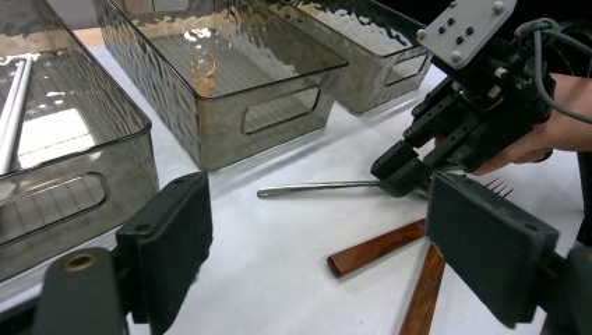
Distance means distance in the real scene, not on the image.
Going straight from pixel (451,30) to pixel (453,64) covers 0.024m.
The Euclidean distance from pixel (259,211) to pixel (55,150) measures 0.172m.
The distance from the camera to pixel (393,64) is 0.334m.
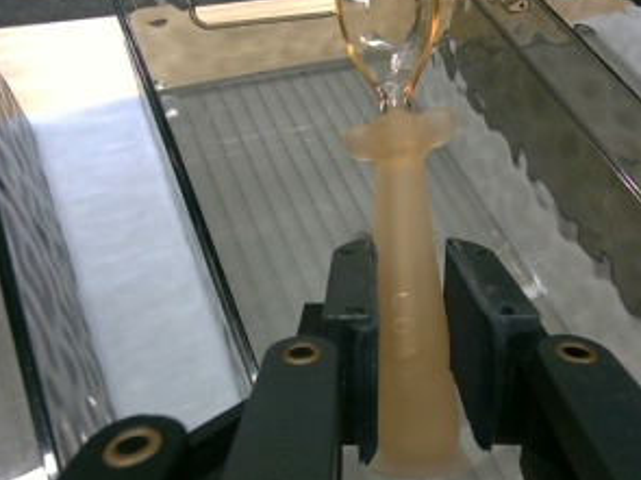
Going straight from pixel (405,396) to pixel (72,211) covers 0.188m.
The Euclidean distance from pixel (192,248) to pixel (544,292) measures 0.167m.
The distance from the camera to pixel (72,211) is 0.219m.
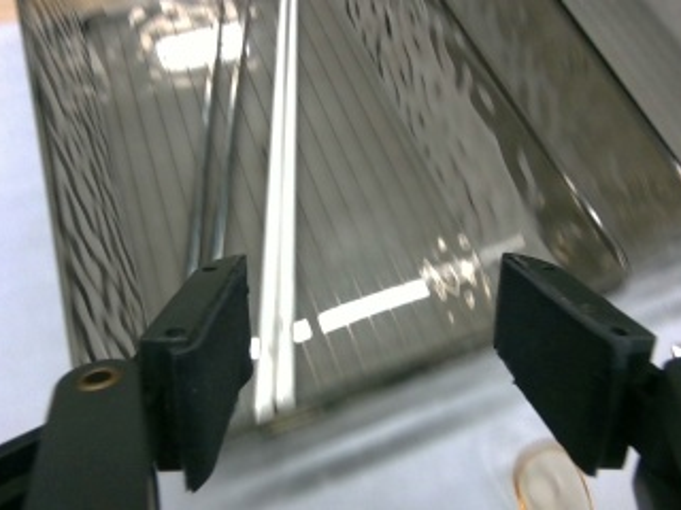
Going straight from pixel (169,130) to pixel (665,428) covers 0.234m.
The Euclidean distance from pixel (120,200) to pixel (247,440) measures 0.125m.
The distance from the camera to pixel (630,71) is 0.278m.
